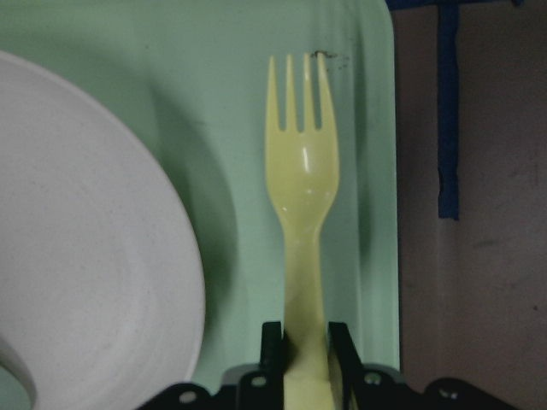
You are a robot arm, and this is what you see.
what is distance of the point at <314, 96> to the camera
approximately 17.0 centimetres
What's the depth to the point at <91, 337>?
approximately 19.1 centimetres
Check whether the distance from the camera to the point at <453, 137> is below 10 centimetres. Reply YES or NO.
NO
What distance is the point at <332, 80> from the camera at?
approximately 18.2 centimetres
Find the distance between the point at <91, 357> and the camera.
approximately 19.3 centimetres
How far back from the lens is the point at <261, 284>?
approximately 19.5 centimetres
From the point at <91, 357>, how far is the point at <332, 80>?
approximately 17.5 centimetres
Straight-line distance, the point at <91, 337> to the point at <453, 137>?
approximately 20.0 centimetres
